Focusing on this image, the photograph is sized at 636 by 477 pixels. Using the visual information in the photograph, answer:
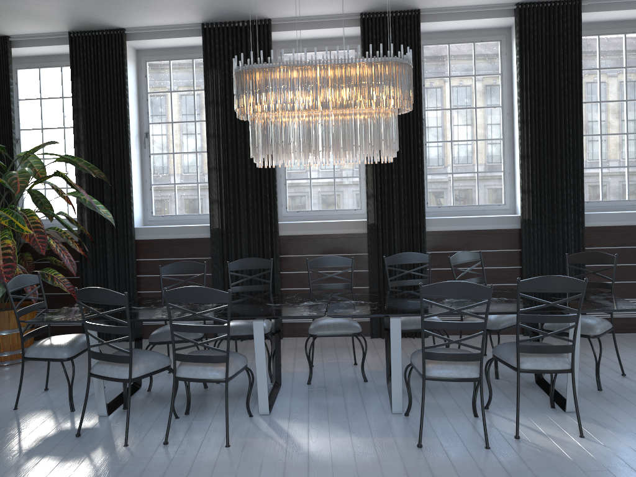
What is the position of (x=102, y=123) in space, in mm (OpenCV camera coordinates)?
(-2270, -976, 5805)

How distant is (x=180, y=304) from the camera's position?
161 inches

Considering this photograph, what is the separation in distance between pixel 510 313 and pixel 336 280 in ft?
8.26

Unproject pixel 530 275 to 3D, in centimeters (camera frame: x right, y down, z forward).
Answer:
(212, 59, 551)

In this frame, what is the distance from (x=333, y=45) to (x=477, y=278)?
9.73ft

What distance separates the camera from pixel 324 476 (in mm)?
2851

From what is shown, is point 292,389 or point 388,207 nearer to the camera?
point 292,389

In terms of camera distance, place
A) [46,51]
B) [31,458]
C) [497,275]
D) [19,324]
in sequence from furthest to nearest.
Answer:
[46,51] → [497,275] → [19,324] → [31,458]

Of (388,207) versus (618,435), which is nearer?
(618,435)

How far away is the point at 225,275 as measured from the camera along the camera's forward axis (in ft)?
18.8

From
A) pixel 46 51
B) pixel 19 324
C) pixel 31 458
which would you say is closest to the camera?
pixel 31 458

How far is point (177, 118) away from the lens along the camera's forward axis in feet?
20.3

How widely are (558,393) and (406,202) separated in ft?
7.84

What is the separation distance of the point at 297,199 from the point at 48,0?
303cm

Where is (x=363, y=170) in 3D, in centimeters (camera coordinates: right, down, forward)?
(49, -50, 600)

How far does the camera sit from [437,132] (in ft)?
19.5

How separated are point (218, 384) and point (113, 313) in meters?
1.07

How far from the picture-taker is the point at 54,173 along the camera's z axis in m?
5.02

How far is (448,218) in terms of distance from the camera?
5.62 metres

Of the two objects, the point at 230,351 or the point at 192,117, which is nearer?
the point at 230,351

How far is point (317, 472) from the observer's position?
2893 millimetres

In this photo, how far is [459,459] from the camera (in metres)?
2.98

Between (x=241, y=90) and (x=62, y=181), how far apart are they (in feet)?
11.6
